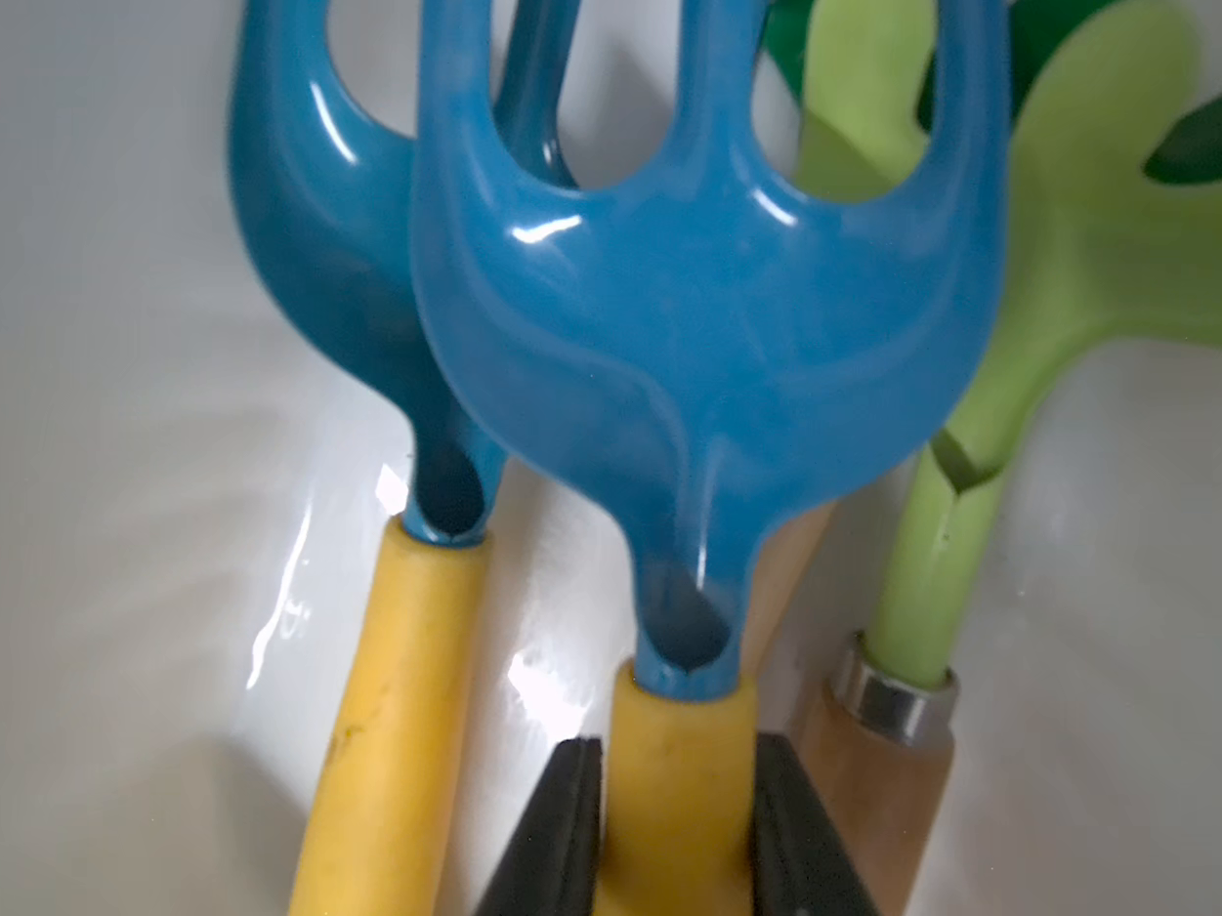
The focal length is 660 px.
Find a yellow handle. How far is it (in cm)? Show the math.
Pixel: (366, 886)
Edge pixels: (327, 756), (455, 782)
Apparent size = √((455 - 327)² + (782 - 756)²) = 131 px
Real size ≈ 2.0 cm
Distance = focal length × real size / apparent size = 660 × 2.0 / 131 = 10.1 cm
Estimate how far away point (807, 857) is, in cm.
7.1
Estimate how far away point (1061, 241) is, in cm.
9.0
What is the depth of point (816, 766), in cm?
11.1
